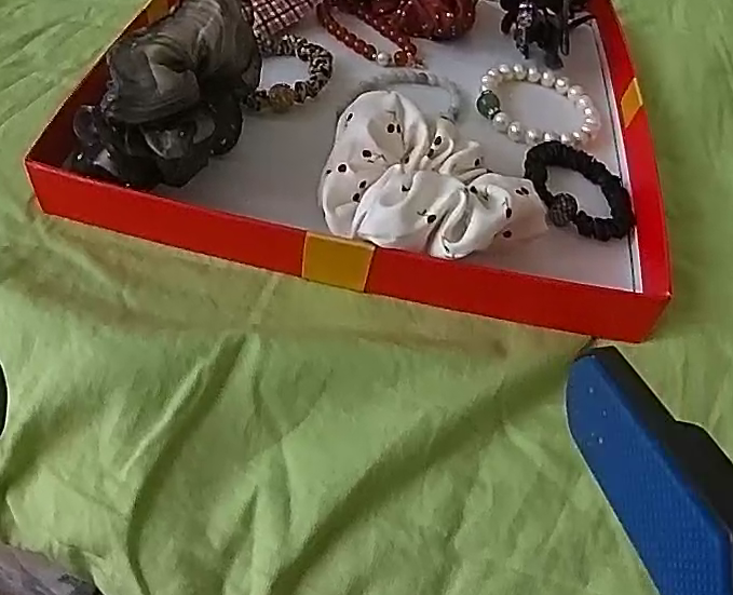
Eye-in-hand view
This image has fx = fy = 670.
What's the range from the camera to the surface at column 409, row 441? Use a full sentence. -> The camera is separated from the surface at column 409, row 441 by 0.218 m.
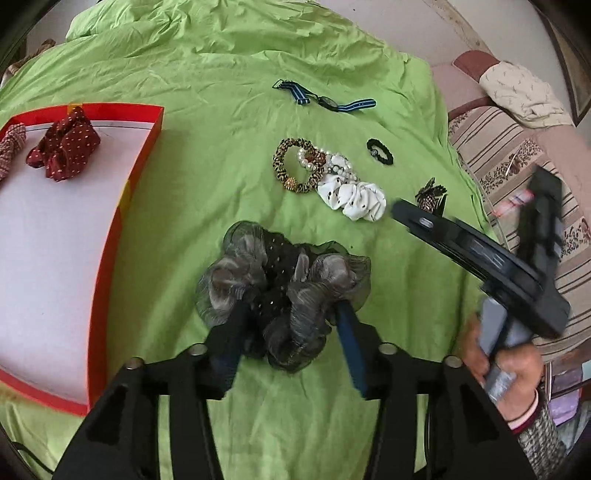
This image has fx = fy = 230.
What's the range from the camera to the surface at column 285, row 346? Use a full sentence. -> The camera is separated from the surface at column 285, row 346 by 0.101 m.
